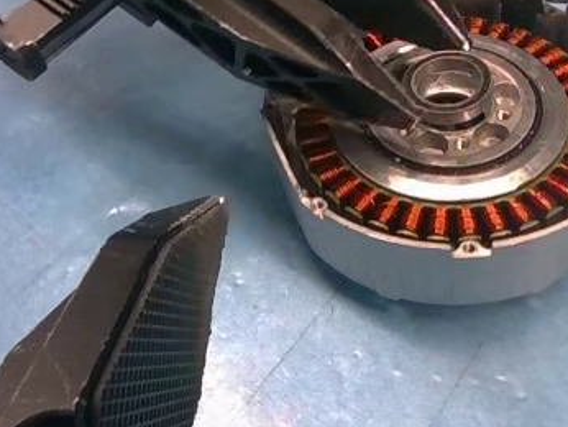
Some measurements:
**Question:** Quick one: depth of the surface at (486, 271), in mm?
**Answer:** 138 millimeters

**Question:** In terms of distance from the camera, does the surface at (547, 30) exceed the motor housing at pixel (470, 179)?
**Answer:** yes

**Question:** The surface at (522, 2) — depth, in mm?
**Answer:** 176 millimeters

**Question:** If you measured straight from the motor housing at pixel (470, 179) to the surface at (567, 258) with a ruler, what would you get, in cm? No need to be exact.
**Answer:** 3 centimeters

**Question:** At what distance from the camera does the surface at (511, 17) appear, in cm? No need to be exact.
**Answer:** 18 centimeters

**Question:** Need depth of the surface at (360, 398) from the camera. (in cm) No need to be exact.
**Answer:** 15 centimeters

